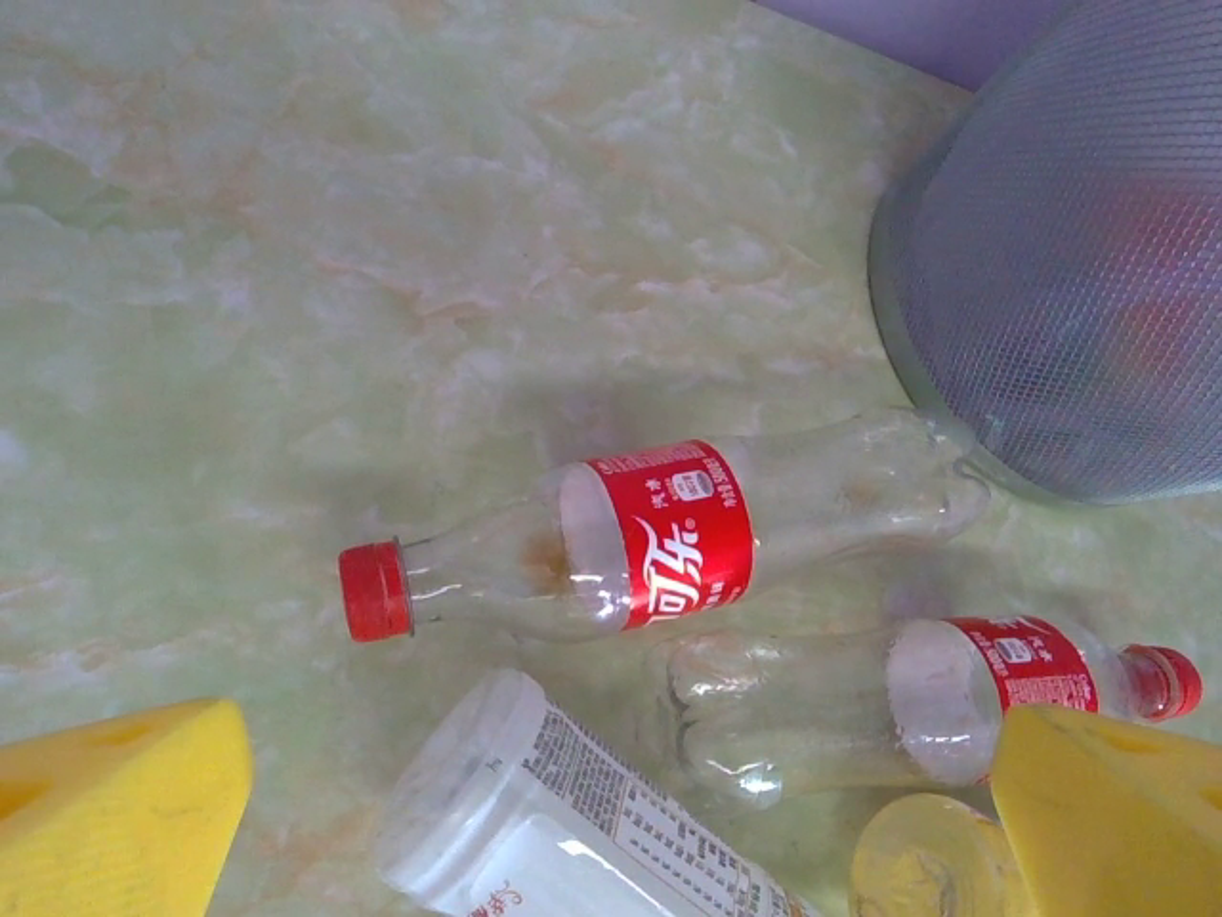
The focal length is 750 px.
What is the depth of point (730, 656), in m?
0.255
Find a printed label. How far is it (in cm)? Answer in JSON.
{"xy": [676, 495], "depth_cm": 24.4}
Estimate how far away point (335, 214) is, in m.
0.295
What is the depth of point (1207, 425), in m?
0.263
